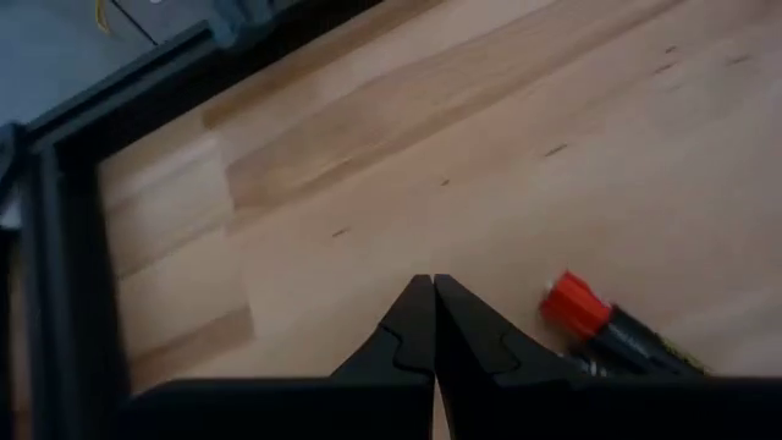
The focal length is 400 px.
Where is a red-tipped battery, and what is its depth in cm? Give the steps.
Location: (615, 335)
Opposite edges: (607, 360), (636, 319)
Size in the image = √((636 − 607)² + (360 − 319)²) = 50 px
True size ≈ 1.3 cm
Depth = focal length × true size / size in the image = 400 × 1.3 / 50 = 10.4 cm
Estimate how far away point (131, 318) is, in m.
0.16
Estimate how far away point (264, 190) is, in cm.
15.9
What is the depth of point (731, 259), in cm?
11.4
